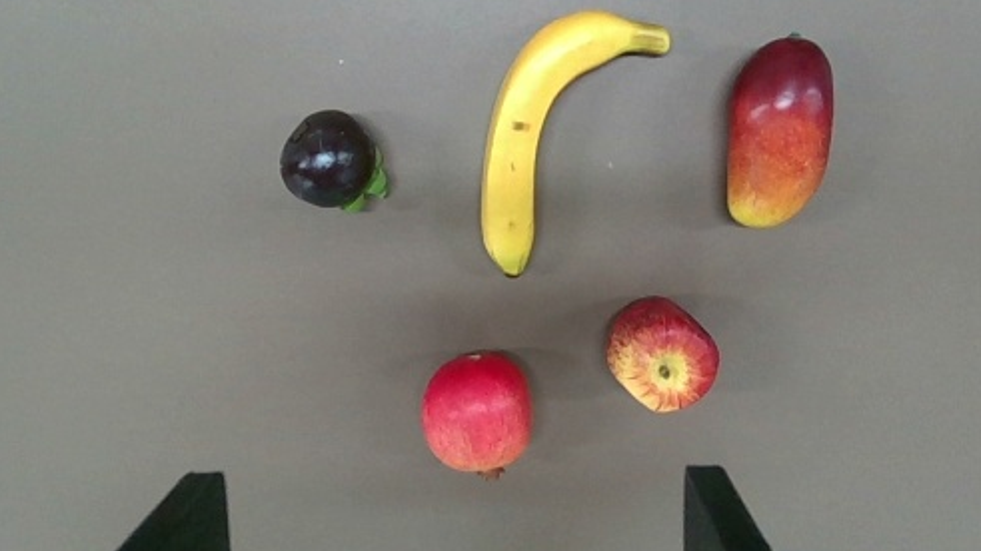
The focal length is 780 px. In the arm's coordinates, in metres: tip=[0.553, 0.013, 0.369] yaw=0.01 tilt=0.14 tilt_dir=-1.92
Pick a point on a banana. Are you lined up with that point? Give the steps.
Banana: at (532, 136)
Spot straight below the gripper: (518, 177)
Error right in the image ≈ 0.009 m
Error up in the image ≈ 0.026 m
Image right, in the arm's axes = (cos(yaw), sin(yaw)) = (cos(0.01), sin(0.01)) = (1.000, 0.010)
Image up, in the arm's axes = (-sin(yaw), cos(yaw)) = (-0.010, 1.000)
Move = error right × image right + error up × image up = 0.009 × (1.000, 0.010) + 0.026 × (-0.010, 1.000) = (0.009, 0.026) m
New position = tip + move = (0.553, 0.013) + (0.009, 0.026) = (0.562, 0.039) m
Length of the move = √(0.009² + 0.026²) = 0.028 m
Lined up (within 0.02 m)? 0.028 ≥ 0.02, so no
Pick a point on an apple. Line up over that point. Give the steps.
Apple: at (662, 352)
Spot straight below the gripper: (518, 177)
Error right in the image ≈ 0.089 m
Error up in the image ≈ -0.108 m
Image right, in the arm's axes = (cos(yaw), sin(yaw)) = (cos(0.01), sin(0.01)) = (1.000, 0.010)
Image up, in the arm's axes = (-sin(yaw), cos(yaw)) = (-0.010, 1.000)
Move = error right × image right + error up × image up = 0.089 × (1.000, 0.010) + (-0.108) × (-0.010, 1.000) = (0.090, -0.107) m
New position = tip + move = (0.553, 0.013) + (0.090, -0.107) = (0.643, -0.094) m
Length of the move = √(0.090² + (-0.107)²) = 0.140 m
Already lined up (within 0.02 m)? 0.140 ≥ 0.02, so no
